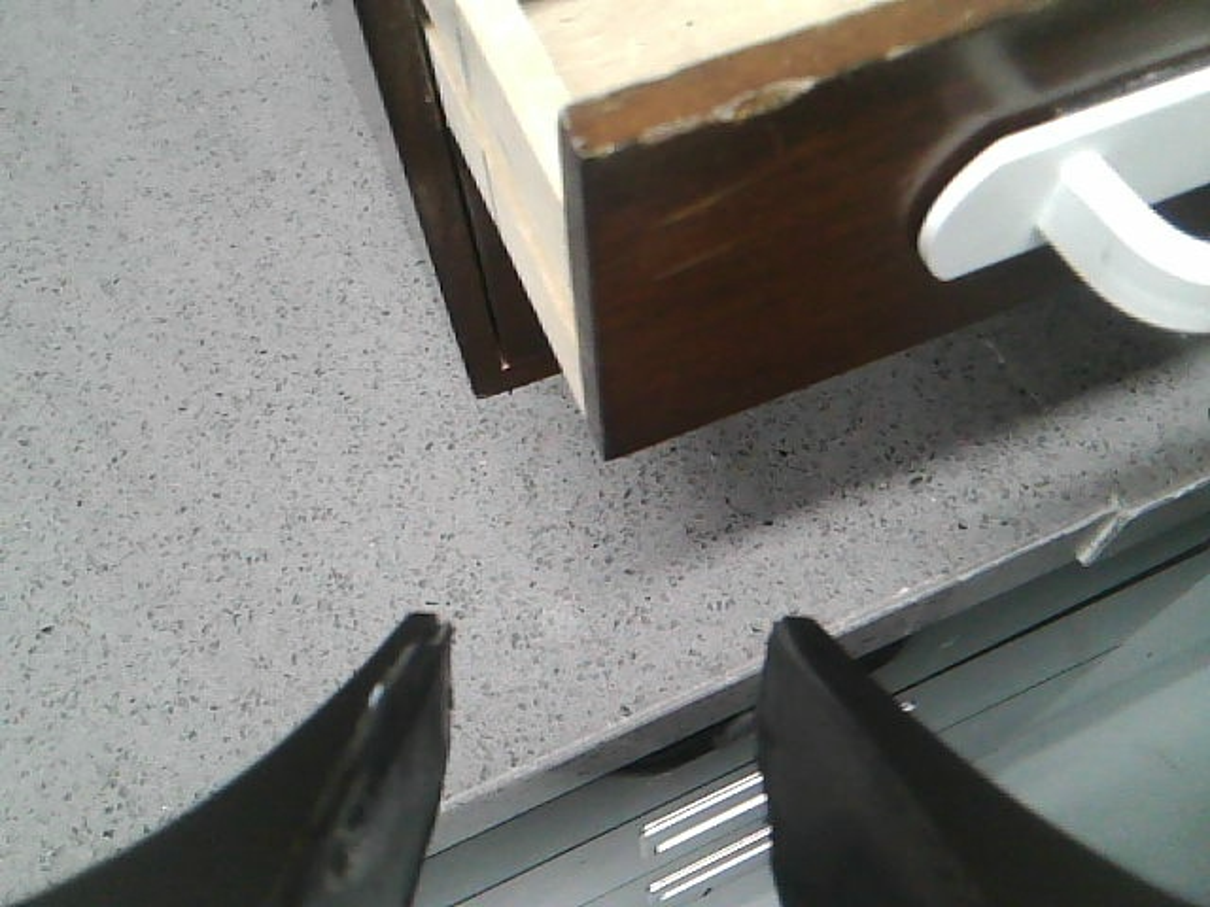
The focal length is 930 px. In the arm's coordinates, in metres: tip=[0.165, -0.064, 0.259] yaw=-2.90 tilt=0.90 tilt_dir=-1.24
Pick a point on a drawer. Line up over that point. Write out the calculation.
Drawer: pixel (708, 178)
Spot straight below the gripper: (640, 840)
Error right in the image ≈ 0.015 m
Error up in the image ≈ 0.056 m
Image right, in the arm's axes = (cos(yaw), sin(yaw)) = (cos(-2.90), sin(-2.90)) = (-0.971, -0.239)
Image up, in the arm's axes = (-sin(yaw), cos(yaw)) = (0.239, -0.971)
Move = error right × image right + error up × image up = 0.015 × (-0.971, -0.239) + 0.056 × (0.239, -0.971) = (-0.001, -0.058) m
New position = tip + move = (0.165, -0.064) + (-0.001, -0.058) = (0.164, -0.122) m
Distance to move = √((-0.001)² + (-0.058)²) = 0.058 m
Already lined up (within 0.02 m)? 0.058 ≥ 0.02, so no
